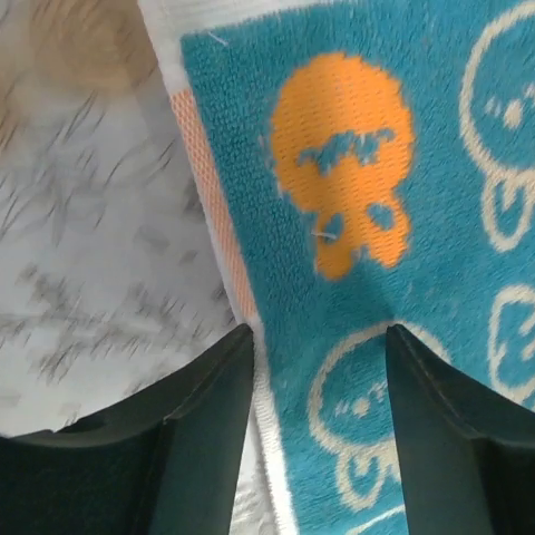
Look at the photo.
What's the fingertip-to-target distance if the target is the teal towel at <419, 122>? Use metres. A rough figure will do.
0.07m
